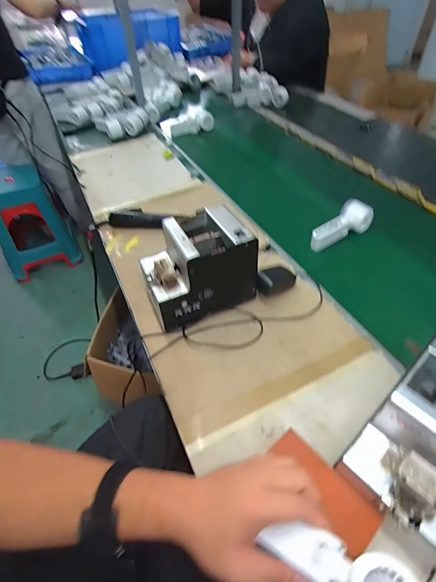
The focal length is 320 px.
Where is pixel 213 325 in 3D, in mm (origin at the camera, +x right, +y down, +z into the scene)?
(-8, 63, 581)

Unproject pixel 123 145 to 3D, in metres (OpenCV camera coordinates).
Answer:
(-0.365, -0.558, 1.242)

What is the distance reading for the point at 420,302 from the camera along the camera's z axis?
2.224 ft

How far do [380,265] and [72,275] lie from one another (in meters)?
1.90

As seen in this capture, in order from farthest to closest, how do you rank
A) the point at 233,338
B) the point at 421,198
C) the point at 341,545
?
the point at 421,198 → the point at 233,338 → the point at 341,545

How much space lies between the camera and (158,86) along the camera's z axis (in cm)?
170.6

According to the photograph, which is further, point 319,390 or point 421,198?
point 421,198

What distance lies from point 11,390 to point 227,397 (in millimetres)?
1467

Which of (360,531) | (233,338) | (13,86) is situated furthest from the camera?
(13,86)

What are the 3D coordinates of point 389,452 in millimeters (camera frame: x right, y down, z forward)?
(184, 173, 347)

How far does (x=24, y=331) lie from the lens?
174.8 cm

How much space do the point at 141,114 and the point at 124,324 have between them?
894mm

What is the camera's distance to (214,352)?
1.780 ft

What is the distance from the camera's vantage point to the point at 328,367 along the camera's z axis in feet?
1.67

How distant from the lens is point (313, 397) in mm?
480

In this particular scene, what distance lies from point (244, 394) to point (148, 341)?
0.639 feet

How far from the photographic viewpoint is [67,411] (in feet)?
4.81

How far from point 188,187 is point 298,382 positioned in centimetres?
67.0

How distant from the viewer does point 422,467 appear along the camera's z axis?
0.32 metres

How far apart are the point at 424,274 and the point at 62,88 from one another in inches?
98.18

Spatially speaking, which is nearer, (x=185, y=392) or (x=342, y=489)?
(x=342, y=489)

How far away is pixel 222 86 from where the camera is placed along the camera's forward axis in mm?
1789

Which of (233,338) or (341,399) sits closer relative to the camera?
(341,399)
